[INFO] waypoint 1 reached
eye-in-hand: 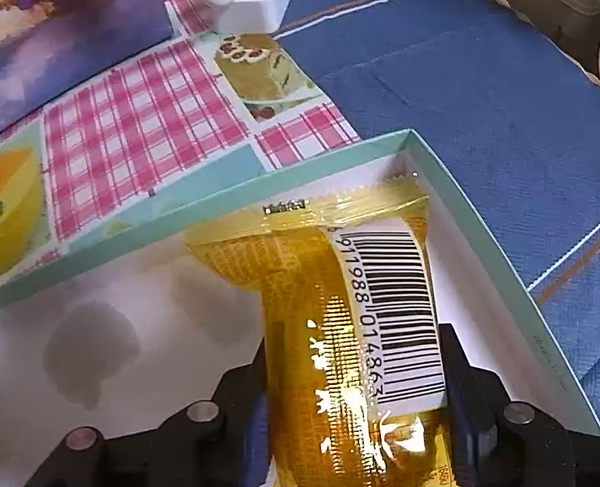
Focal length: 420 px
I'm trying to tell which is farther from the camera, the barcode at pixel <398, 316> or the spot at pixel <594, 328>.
The spot at pixel <594, 328>.
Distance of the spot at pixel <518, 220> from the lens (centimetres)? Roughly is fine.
Approx. 18 centimeters.
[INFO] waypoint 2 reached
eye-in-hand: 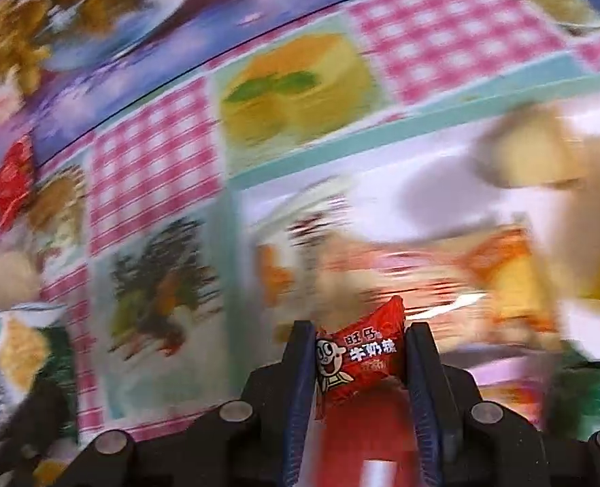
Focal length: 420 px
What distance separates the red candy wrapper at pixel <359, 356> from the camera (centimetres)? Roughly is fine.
Approx. 11 centimeters.
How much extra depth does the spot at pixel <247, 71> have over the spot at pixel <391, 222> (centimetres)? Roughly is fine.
Approx. 9 centimeters.
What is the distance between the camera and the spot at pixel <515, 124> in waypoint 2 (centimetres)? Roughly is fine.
Approx. 18 centimeters.
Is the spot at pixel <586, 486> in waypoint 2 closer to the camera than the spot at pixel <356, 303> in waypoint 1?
Yes.
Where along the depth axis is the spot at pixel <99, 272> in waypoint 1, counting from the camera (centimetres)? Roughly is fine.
Approx. 18 centimeters.
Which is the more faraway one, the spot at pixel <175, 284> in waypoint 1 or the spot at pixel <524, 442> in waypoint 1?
The spot at pixel <175, 284> in waypoint 1.
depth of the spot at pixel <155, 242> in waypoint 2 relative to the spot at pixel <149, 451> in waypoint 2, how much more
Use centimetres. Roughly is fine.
Approx. 19 centimeters.
